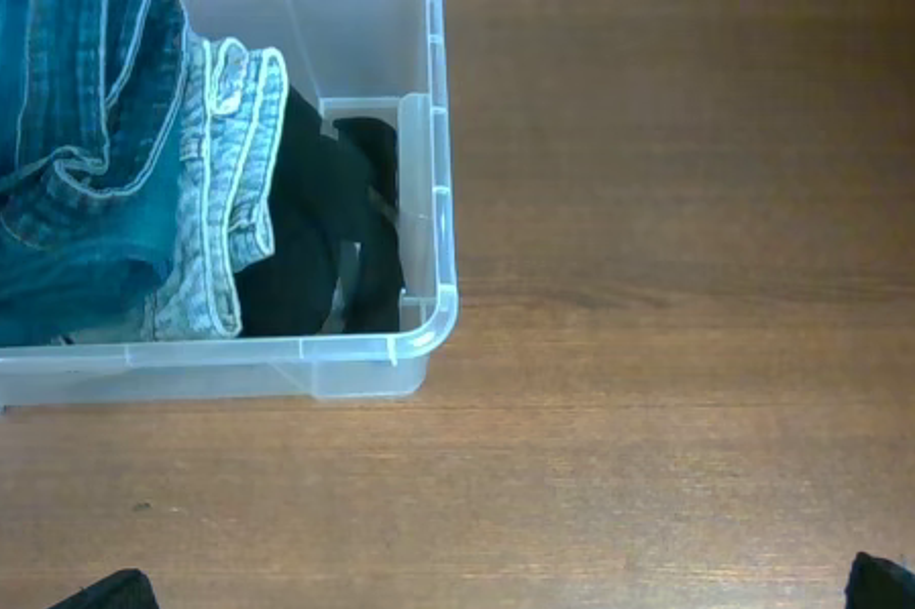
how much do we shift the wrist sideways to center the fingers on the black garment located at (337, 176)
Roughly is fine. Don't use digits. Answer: Left: eighty-four millimetres.
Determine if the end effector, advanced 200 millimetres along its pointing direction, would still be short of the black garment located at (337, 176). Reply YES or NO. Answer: YES.
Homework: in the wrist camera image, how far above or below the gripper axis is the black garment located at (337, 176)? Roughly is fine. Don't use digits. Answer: Up: nine millimetres.
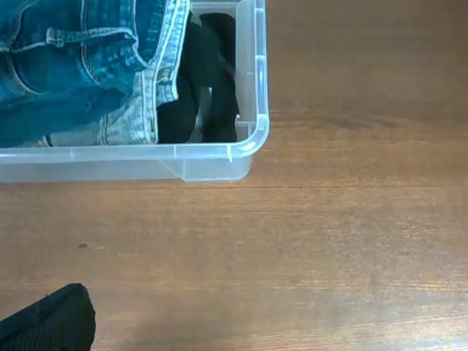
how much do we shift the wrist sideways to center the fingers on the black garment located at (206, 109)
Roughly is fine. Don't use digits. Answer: Left: seventy-four millimetres.
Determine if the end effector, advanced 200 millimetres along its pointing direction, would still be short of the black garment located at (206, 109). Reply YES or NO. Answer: YES.
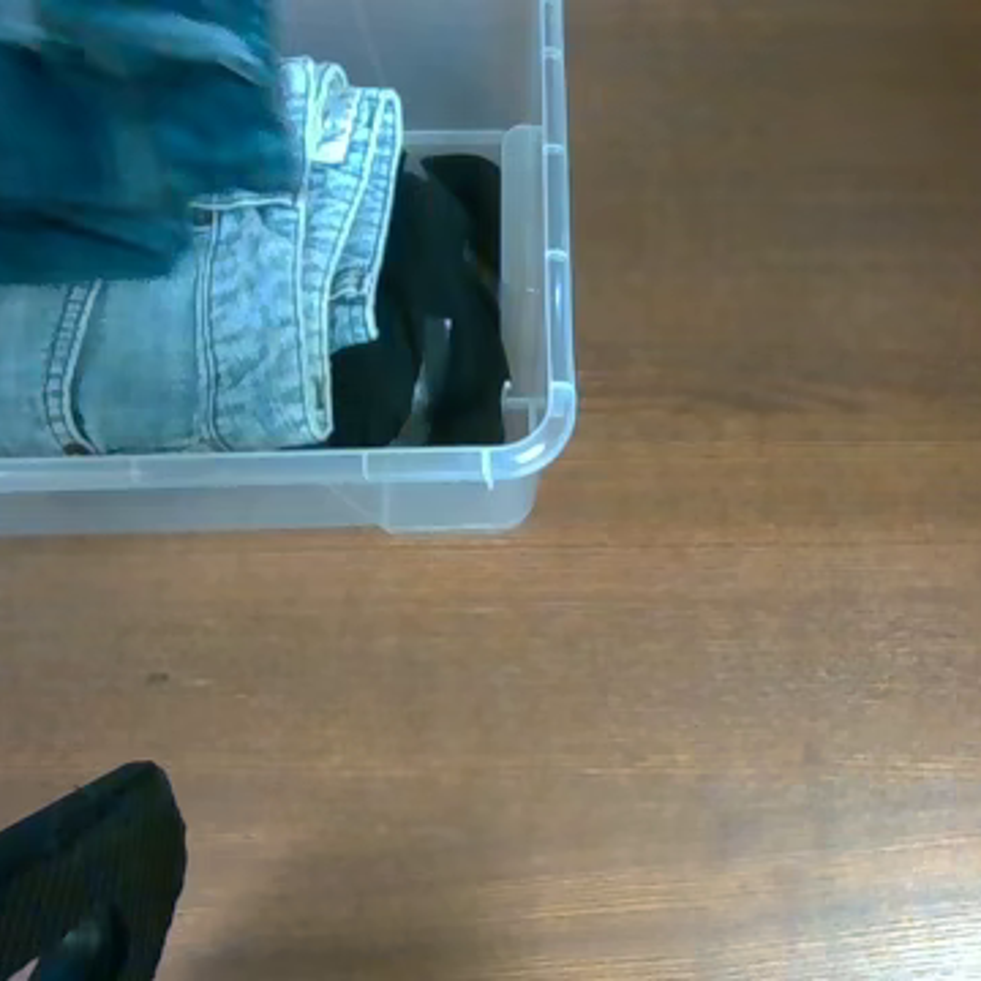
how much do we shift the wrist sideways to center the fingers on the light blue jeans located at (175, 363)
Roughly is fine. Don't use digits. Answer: Left: one hundred sixty-seven millimetres.
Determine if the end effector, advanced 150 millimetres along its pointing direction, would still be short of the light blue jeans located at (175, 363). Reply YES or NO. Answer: YES.
